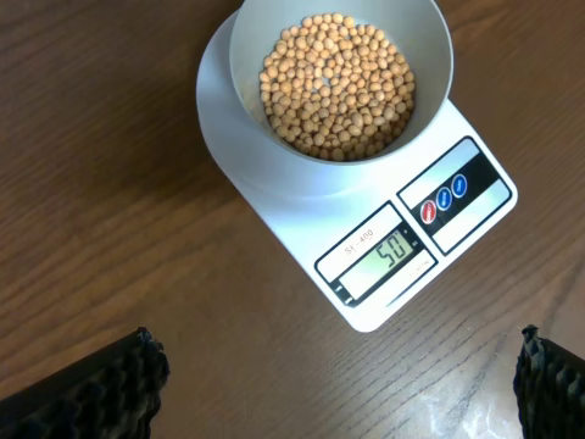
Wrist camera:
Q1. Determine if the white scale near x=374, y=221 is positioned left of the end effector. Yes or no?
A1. No

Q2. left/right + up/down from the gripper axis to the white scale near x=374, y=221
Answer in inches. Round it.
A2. 1 inch to the right; 2 inches down

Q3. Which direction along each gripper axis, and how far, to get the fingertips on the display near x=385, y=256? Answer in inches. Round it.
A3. 1 inch right, then 3 inches down, then 6 inches forward

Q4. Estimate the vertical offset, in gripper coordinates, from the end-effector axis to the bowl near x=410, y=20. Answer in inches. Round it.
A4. 3 inches up

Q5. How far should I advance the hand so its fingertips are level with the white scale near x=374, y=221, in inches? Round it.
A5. 7 inches

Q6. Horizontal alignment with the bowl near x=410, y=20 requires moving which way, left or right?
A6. Right

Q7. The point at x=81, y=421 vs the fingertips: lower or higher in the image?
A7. Lower

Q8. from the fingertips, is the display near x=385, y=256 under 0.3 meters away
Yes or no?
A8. Yes

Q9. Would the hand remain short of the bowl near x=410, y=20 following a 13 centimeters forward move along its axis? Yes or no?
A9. Yes

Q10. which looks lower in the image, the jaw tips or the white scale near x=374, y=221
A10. The jaw tips

